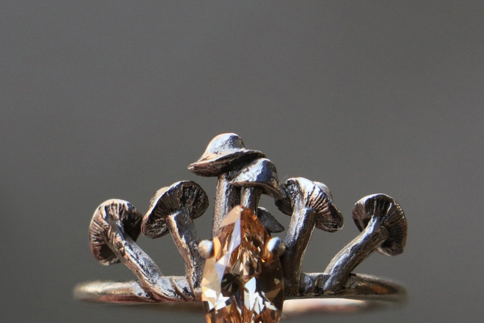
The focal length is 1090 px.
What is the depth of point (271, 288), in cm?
6.3
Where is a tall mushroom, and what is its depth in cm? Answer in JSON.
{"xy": [178, 222], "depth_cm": 6.7}
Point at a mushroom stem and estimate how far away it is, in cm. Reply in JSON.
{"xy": [297, 247], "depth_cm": 6.6}
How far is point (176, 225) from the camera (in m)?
0.067
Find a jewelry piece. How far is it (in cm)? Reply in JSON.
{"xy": [246, 250], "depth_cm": 6.2}
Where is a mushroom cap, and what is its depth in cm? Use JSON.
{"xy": [223, 156], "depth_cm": 6.5}
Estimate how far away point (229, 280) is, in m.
0.062
